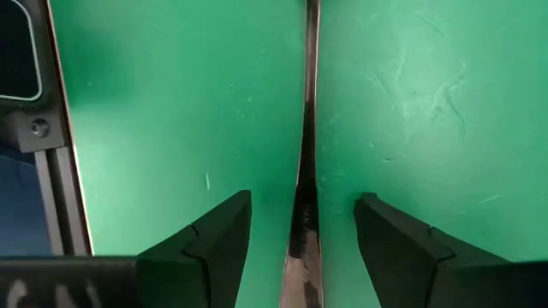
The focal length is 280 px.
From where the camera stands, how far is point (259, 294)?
0.112 meters

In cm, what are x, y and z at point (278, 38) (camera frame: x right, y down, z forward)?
(0.0, -4.4, 10.4)

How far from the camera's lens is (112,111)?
11.8 centimetres

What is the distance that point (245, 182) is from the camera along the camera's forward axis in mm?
110

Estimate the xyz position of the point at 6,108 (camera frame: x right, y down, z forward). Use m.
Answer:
(-0.110, -0.019, 0.111)

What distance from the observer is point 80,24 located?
0.387 ft

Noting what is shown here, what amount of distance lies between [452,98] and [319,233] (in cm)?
6.8

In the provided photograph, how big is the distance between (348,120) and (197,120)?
0.059 metres

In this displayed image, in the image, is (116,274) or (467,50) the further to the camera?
(467,50)

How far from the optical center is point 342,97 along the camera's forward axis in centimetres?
10.2

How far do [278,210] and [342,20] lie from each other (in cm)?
7.5

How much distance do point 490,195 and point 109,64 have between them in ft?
0.513

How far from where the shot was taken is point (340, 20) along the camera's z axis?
10.0cm

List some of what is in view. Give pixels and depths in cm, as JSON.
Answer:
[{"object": "dark fork", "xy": [305, 171], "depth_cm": 10.5}]

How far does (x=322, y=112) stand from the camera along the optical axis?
0.103 metres

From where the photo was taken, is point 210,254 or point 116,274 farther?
point 210,254

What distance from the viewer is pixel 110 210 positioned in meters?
0.121

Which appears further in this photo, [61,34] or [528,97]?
[61,34]
